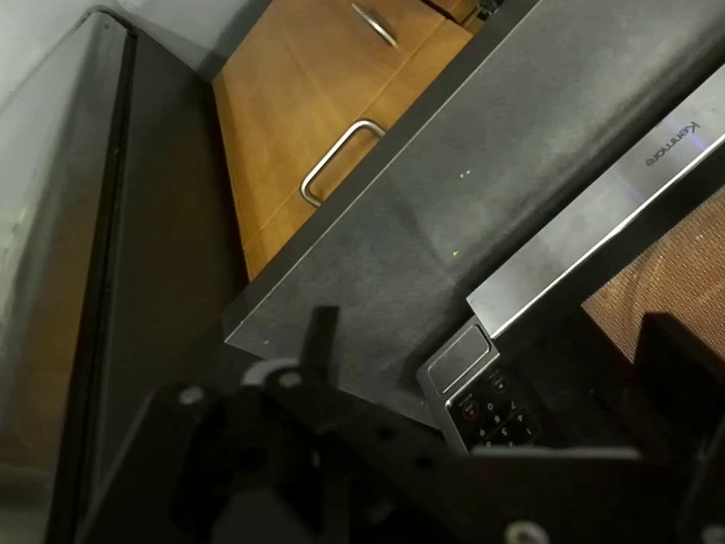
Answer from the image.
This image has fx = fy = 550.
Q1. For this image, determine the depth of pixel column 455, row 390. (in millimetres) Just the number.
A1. 514

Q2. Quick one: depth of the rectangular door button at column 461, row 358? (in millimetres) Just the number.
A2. 524

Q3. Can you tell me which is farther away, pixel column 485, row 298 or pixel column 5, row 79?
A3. pixel column 5, row 79

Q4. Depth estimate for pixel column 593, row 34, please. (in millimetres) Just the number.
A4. 422

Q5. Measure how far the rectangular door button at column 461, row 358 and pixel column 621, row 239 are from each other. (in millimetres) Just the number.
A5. 180

